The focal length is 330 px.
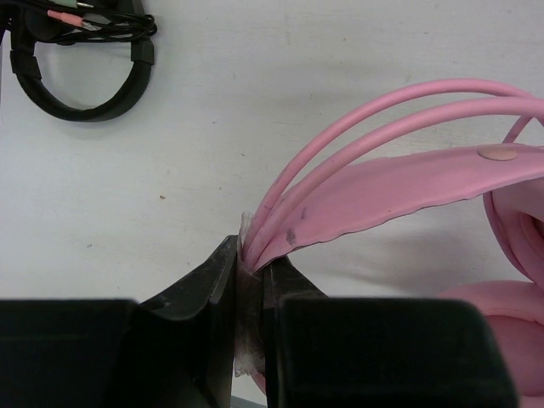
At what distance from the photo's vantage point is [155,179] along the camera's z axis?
37.6cm

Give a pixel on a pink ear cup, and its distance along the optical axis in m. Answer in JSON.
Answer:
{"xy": [510, 307], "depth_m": 0.197}

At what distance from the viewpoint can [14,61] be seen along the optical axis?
0.359 meters

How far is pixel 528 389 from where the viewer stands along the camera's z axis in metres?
0.169

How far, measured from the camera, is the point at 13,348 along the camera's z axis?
0.032m

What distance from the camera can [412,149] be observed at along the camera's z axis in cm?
30.3

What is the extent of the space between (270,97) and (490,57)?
0.195 meters

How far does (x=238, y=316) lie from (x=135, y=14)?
0.334 m

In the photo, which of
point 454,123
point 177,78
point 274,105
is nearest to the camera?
point 454,123

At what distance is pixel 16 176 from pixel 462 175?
50.5 cm

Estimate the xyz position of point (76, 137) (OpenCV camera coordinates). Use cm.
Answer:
(-23.0, -8.5, 40.1)

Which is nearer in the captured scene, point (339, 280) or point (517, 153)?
point (517, 153)

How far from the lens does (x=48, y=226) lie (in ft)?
1.384

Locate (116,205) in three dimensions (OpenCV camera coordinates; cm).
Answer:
(-17.6, -0.2, 39.2)

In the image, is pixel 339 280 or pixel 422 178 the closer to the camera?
pixel 422 178

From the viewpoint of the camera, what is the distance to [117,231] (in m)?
0.395

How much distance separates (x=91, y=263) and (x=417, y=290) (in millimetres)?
370

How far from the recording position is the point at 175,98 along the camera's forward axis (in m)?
0.363
